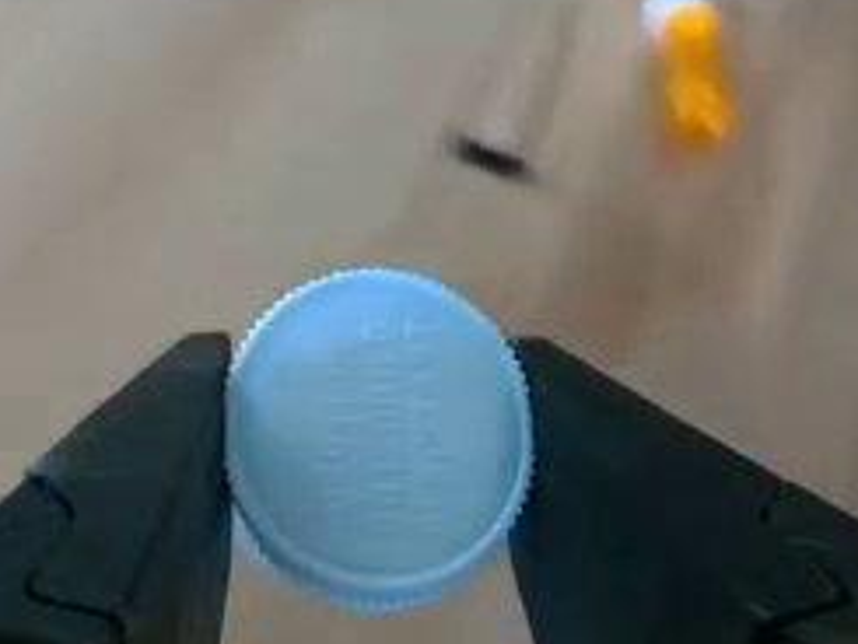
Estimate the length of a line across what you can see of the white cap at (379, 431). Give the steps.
Physical size ≈ 2.8 cm
Edge pixels: (379, 271), (379, 610)
Apparent size = 610 - 271 = 339 px
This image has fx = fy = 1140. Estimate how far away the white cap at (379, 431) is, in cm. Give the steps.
Distance from the camera = focal length × physical size / apparent size = 1140 × 2.8 / 339 = 9.4 cm
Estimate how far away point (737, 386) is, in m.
0.392
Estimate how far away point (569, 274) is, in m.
0.423
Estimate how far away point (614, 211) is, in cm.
44.0
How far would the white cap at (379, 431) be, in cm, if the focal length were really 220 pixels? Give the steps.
Distance from the camera = focal length × physical size / apparent size = 220 × 2.8 / 339 = 1.8 cm
